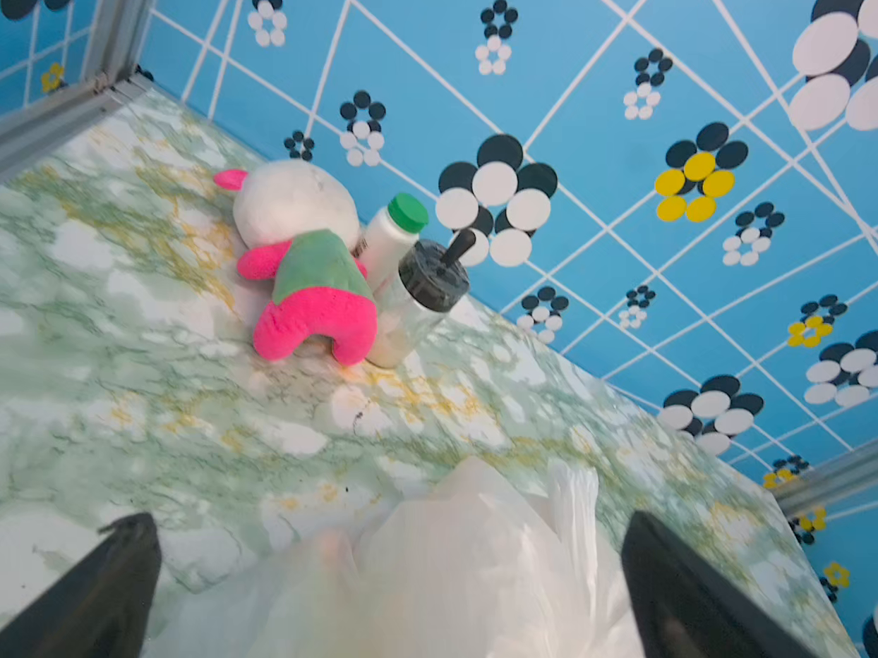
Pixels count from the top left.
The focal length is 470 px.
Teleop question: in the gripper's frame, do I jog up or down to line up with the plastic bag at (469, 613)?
down

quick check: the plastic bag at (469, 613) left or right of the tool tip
right

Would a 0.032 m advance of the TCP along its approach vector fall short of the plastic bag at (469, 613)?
yes

